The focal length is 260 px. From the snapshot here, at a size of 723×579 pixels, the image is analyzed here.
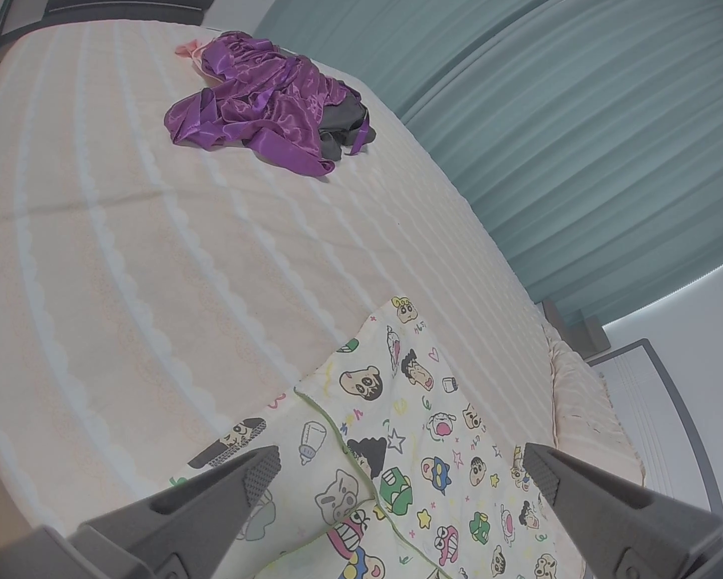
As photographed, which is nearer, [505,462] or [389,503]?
[389,503]

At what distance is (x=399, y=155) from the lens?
2.685ft

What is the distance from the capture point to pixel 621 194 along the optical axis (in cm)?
91.5

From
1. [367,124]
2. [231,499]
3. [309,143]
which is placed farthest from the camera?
[367,124]

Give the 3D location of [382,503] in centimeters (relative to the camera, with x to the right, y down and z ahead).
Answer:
(1.4, 20.3, 19.7)

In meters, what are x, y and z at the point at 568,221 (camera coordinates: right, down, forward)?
(1.099, -0.408, 1.127)

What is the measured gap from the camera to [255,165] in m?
0.354

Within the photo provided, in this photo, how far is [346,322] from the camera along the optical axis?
0.308m

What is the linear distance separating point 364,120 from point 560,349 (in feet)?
3.449

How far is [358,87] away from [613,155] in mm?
1304

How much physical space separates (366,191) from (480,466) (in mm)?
537

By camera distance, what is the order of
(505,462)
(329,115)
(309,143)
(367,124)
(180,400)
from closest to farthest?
(180,400) < (505,462) < (309,143) < (329,115) < (367,124)

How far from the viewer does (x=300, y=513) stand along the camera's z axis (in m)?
0.160

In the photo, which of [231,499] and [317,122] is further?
[317,122]

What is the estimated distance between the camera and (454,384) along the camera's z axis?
0.357 m

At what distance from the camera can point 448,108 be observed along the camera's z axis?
122.8cm

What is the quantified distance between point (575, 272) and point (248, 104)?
1676 millimetres

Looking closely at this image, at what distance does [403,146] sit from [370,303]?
0.815 metres

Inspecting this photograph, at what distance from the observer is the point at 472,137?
123.1cm

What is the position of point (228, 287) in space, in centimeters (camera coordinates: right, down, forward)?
(-12.9, -0.4, 24.0)

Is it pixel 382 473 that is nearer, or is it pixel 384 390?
pixel 382 473

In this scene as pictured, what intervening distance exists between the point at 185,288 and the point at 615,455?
3.425ft

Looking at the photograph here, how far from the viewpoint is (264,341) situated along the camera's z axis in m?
0.235
